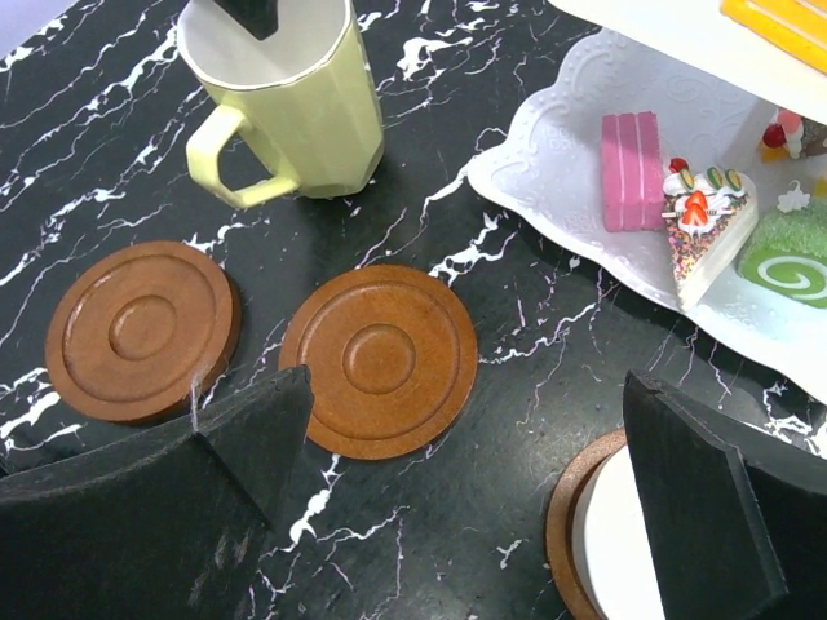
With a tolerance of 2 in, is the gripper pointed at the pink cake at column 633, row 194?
No
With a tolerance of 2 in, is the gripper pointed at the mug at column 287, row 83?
No
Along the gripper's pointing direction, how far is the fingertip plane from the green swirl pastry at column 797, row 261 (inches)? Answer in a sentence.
The remaining forward travel before the fingers are even with the green swirl pastry at column 797, row 261 is 4.7 in.
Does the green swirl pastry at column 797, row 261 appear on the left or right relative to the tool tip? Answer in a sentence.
From the hand's current position, the green swirl pastry at column 797, row 261 is to the right.
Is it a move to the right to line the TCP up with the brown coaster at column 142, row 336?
No
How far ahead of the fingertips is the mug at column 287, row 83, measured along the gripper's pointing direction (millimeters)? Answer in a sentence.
Along the gripper's pointing direction, the mug at column 287, row 83 lies ahead of the fingertips by 156 mm.
